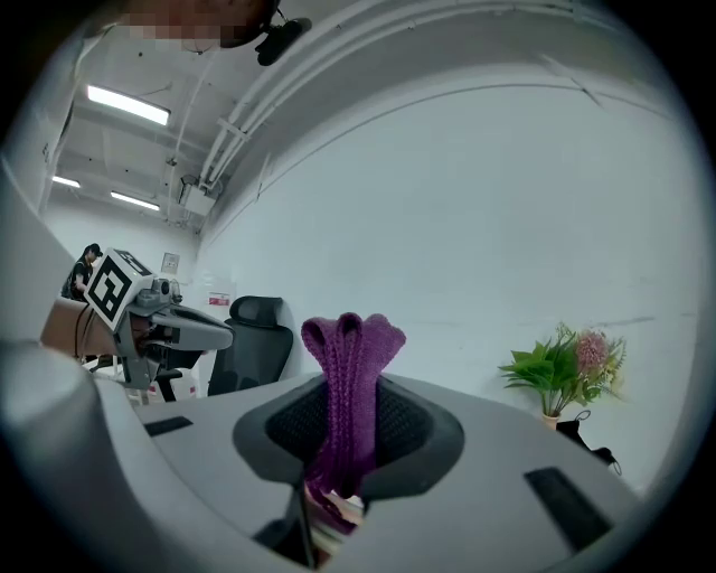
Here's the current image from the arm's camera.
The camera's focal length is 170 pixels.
1. Can you estimate how far the folded cloth located at column 345, row 385 is from the point at column 492, row 157 (m)? No need to be exact.
0.76
2. Say the depth of the folded cloth located at column 345, row 385. Measure in m. No need to be exact.
0.09
3. What is the distance between the camera and the point at column 201, row 279 (m)? No need to be exact.
1.15
4. What's the distance to the point at column 492, row 157 from the camera position (m)? No need to be exact.
0.40
5. How far is it from the point at column 449, row 141 over to the point at column 239, row 308 (m)? No need to be exact.
1.30
6. Is the point at column 449, row 141 less than 0.9 meters from the camera?
Yep.
7. is the point at column 212, row 306 nearer to camera compared to the point at column 434, row 163
Nope.
